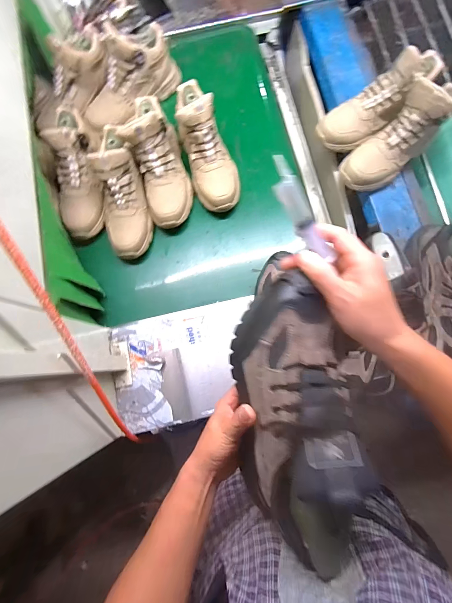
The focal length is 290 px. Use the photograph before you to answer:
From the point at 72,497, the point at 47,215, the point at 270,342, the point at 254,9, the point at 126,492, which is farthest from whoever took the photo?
the point at 126,492

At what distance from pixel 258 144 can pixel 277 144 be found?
0.055 m

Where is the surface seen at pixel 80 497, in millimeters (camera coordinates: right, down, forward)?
(-535, 719, 1081)

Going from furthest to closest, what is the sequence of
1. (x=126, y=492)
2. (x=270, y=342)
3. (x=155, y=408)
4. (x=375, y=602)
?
(x=126, y=492)
(x=155, y=408)
(x=270, y=342)
(x=375, y=602)

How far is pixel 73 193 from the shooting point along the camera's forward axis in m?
0.672

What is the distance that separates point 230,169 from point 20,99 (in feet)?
1.380

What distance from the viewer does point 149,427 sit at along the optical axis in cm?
63.3

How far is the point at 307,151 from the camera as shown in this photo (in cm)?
88.9

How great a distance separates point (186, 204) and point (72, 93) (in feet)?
1.317

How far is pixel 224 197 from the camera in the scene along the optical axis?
685 millimetres

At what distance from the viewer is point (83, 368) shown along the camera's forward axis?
43.8 centimetres

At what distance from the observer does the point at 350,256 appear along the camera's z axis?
0.294 m

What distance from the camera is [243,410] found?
0.319 metres

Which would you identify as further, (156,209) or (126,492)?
(126,492)

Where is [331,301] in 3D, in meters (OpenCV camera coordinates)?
(0.104, 0.000, 0.288)

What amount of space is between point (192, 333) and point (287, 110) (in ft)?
2.535

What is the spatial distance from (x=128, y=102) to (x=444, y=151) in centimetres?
84.3

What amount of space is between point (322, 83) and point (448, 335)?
75.5cm

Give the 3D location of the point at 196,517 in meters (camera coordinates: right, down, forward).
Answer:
(-0.035, 0.257, 0.349)

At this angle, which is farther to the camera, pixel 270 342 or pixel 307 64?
pixel 307 64

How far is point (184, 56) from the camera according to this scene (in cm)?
86.4

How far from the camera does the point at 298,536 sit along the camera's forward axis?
0.290m

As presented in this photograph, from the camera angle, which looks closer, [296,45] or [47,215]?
[47,215]
